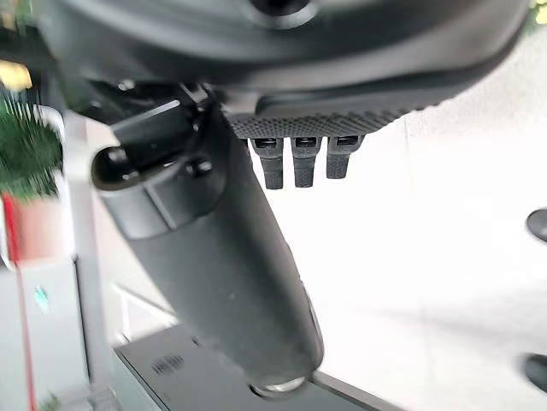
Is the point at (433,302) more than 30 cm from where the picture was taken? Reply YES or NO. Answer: YES
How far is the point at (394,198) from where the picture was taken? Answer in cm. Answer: 66.5 cm
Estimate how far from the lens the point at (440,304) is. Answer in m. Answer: 0.607 m
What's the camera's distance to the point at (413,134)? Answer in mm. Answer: 617 mm
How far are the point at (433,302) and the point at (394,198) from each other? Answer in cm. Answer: 26.9 cm
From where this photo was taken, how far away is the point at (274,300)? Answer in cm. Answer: 8.0 cm
